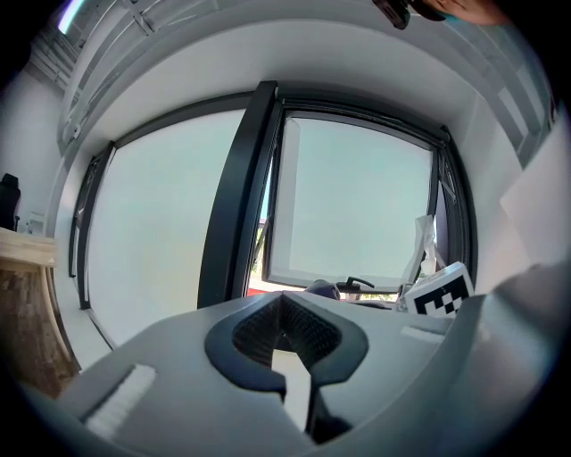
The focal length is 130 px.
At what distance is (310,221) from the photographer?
573mm

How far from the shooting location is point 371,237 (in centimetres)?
54.9

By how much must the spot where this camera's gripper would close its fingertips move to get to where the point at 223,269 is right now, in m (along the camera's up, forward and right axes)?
(-0.046, 0.179, -0.145)

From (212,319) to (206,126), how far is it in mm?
800

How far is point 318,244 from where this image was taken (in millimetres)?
584

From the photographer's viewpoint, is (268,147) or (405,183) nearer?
(268,147)

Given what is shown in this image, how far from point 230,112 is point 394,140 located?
2.629 feet

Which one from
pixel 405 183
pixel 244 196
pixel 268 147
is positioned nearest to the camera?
pixel 244 196

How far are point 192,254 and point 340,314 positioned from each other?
597 millimetres

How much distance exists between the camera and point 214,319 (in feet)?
0.200

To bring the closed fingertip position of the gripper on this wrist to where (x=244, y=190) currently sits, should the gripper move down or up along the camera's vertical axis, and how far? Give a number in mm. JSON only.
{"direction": "up", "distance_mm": 143}

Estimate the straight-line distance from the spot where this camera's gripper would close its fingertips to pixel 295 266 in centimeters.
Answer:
52.1

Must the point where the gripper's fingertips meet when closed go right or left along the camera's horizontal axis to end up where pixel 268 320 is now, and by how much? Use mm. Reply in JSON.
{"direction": "left", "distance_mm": 18}

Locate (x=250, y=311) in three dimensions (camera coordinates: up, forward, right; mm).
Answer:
(-52, 73, -20)

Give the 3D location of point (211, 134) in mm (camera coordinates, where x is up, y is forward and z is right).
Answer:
(437, 521, -340)

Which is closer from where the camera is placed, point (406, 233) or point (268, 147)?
point (268, 147)

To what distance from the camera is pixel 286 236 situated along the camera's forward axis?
0.595 metres

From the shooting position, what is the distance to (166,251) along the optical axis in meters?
0.511

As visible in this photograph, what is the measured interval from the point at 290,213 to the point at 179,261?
536mm

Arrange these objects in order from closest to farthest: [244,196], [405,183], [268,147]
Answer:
1. [244,196]
2. [268,147]
3. [405,183]

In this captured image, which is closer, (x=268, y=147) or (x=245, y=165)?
(x=245, y=165)

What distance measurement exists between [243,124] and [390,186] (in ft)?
2.127

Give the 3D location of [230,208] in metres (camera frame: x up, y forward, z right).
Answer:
(0.044, 0.312, -0.126)

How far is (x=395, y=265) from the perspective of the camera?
0.548 meters

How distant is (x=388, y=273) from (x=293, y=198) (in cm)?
60.8

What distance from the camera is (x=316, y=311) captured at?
0.240 feet

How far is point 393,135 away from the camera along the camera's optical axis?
45.2 cm
